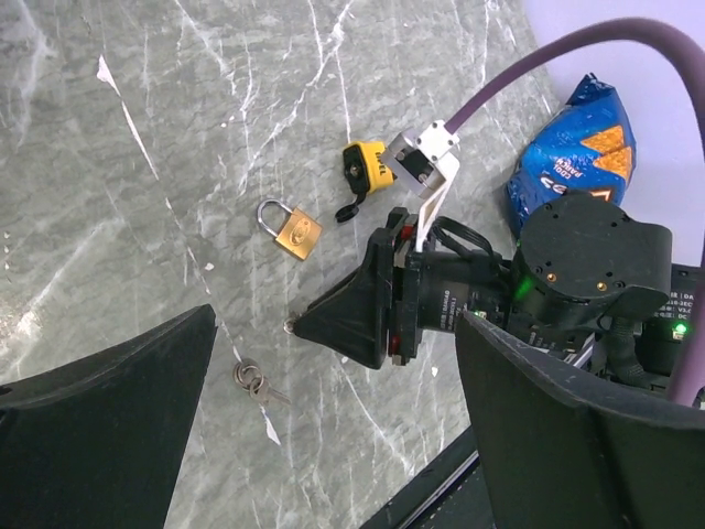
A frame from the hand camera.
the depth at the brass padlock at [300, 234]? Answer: 0.370 metres.
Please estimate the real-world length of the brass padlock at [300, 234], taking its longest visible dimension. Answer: 0.058 metres.
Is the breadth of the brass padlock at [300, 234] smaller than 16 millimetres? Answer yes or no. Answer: No.
